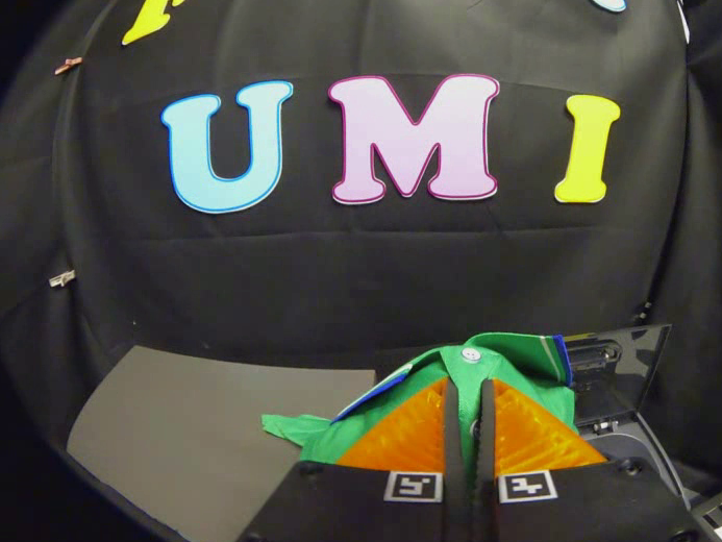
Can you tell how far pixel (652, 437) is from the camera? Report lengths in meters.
Around 0.353 m.

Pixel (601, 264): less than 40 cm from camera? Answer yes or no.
No.

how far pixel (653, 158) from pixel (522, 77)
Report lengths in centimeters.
Around 46.6 cm.

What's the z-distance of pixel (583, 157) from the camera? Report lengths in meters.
Around 0.651 m.

